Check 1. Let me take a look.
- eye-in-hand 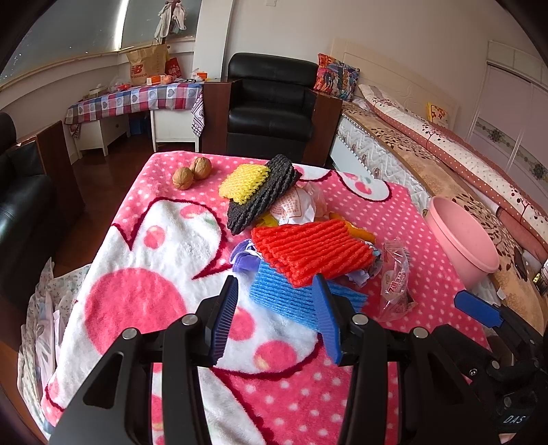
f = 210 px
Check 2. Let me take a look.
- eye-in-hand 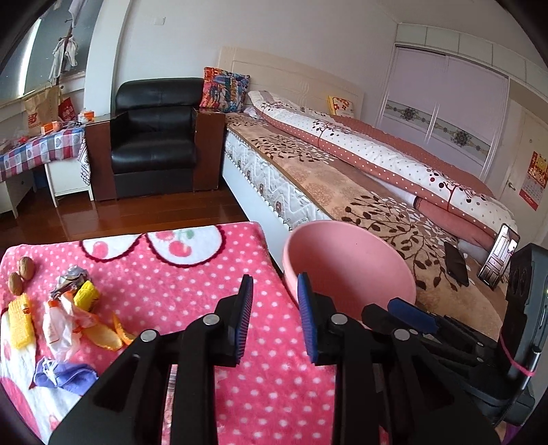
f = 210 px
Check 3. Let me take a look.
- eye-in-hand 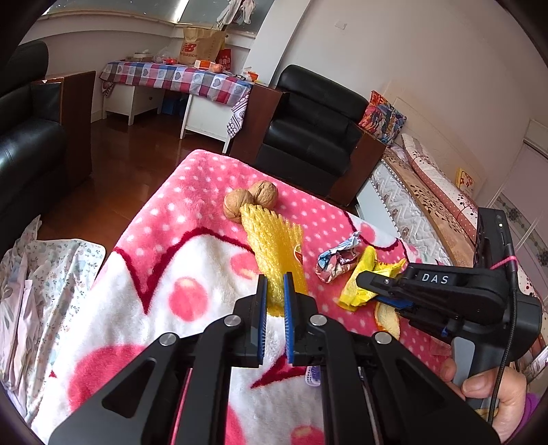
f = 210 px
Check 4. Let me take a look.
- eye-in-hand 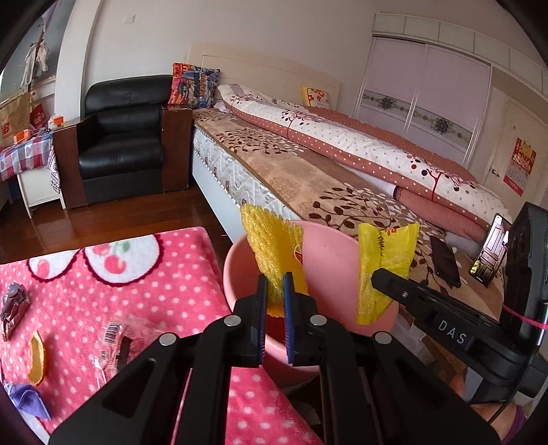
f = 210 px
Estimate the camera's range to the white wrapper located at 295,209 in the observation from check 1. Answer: 21.3 cm.
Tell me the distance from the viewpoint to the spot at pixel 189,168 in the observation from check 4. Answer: 129.8 cm.
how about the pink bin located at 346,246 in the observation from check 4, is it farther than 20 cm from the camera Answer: Yes.
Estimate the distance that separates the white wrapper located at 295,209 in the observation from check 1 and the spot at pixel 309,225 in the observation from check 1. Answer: 3.6 cm.
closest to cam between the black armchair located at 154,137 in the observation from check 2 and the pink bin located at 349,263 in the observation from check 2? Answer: The pink bin.
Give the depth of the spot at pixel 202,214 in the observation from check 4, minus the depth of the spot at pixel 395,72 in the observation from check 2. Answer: -87.0 cm.
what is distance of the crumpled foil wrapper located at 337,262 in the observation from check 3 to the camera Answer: 20.4 cm.
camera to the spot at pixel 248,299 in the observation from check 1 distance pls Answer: 18.6 cm.
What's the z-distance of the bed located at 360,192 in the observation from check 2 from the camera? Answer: 57.3 cm.
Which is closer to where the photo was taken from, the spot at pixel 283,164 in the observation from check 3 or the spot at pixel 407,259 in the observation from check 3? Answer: The spot at pixel 407,259 in the observation from check 3.
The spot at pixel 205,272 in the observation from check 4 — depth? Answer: 24.0 cm.
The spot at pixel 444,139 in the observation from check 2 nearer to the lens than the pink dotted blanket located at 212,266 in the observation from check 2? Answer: No.
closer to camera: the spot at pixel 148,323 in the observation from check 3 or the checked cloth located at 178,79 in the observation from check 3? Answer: The spot at pixel 148,323 in the observation from check 3.
